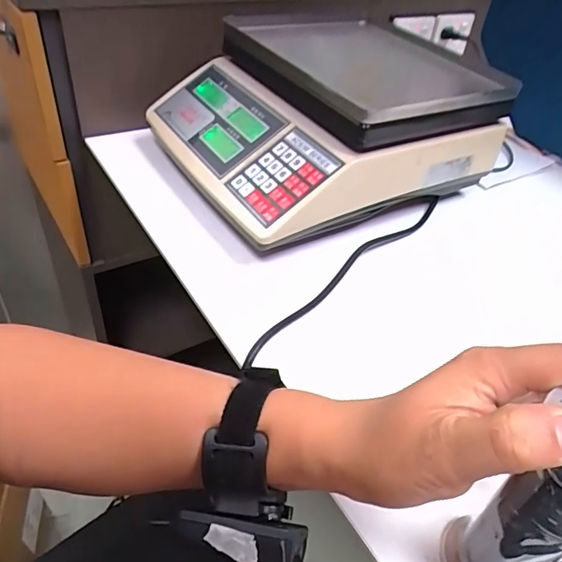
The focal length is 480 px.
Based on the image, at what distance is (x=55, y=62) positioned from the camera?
19.09 inches

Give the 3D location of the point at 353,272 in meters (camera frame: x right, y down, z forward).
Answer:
(0.076, -0.009, 0.498)

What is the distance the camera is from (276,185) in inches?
17.04

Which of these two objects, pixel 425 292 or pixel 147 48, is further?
pixel 147 48

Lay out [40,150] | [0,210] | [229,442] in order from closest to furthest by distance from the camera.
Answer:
[229,442], [40,150], [0,210]

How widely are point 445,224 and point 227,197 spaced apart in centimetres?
25.8

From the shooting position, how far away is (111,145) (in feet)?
1.957

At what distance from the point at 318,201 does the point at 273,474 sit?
0.237m

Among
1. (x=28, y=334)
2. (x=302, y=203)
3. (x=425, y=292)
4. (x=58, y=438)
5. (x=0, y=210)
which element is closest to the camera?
(x=58, y=438)

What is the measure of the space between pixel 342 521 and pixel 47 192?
813mm

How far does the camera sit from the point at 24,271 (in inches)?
40.96

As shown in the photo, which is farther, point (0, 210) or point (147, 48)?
point (0, 210)

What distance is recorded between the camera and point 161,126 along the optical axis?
52.6cm

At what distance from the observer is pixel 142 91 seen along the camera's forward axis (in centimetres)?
77.3

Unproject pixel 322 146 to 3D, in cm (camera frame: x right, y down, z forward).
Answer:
(3.8, -12.3, 44.0)

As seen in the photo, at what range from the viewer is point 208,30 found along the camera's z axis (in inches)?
25.79

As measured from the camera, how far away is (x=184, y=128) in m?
0.511

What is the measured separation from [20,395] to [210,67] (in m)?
0.432

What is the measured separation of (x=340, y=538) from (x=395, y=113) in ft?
2.673

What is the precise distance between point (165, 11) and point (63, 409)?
0.486 metres

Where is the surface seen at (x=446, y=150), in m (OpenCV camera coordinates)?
(0.165, -0.131, 0.481)

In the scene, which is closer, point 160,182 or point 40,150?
point 160,182

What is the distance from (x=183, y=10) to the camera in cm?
57.7
